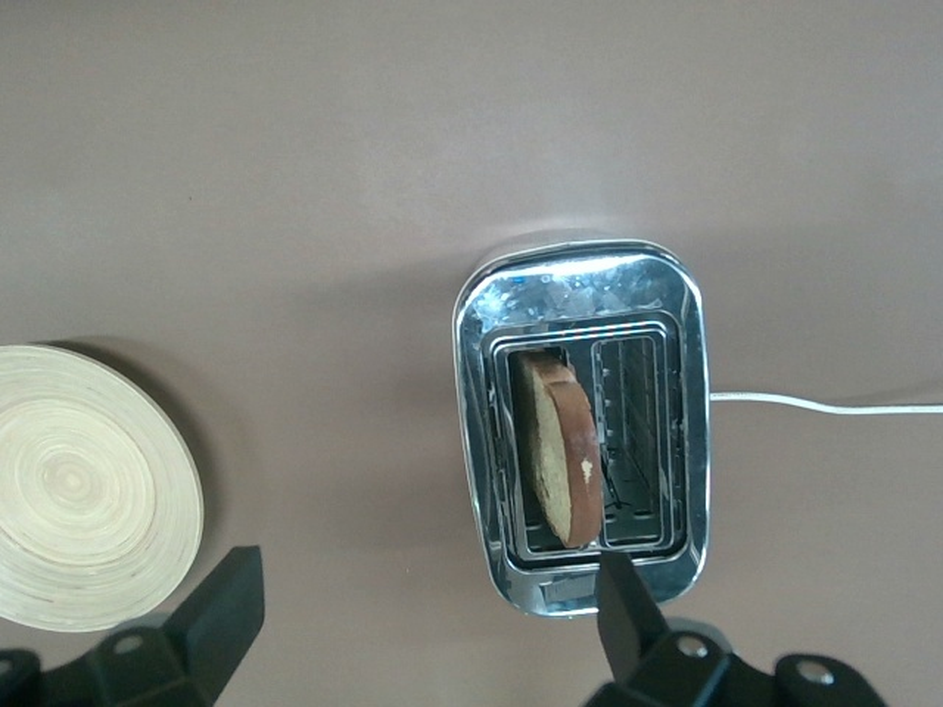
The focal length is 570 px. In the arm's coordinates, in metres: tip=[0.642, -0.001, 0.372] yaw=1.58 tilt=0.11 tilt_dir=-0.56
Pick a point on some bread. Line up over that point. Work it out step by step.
Bread: pixel (557, 445)
Spot straight below the gripper: (473, 386)
Offset right in the picture ≈ 0.049 m
Offset up in the picture ≈ -0.022 m
Picture right, in the arm's axes = (cos(yaw), sin(yaw)) = (cos(1.58), sin(1.58)) = (-0.009, 1.000)
Picture up, in the arm's axes = (-sin(yaw), cos(yaw)) = (-1.000, -0.009)
Move = offset right × picture right + offset up × picture up = 0.049 × (-0.009, 1.000) + (-0.022) × (-1.000, -0.009) = (0.022, 0.049) m
Goal = tip + move = (0.642, -0.001) + (0.022, 0.049) = (0.664, 0.048) m
Distance to move = √(0.022² + 0.049²) = 0.054 m
Already lined up (within 0.02 m)? 0.054 ≥ 0.02, so no
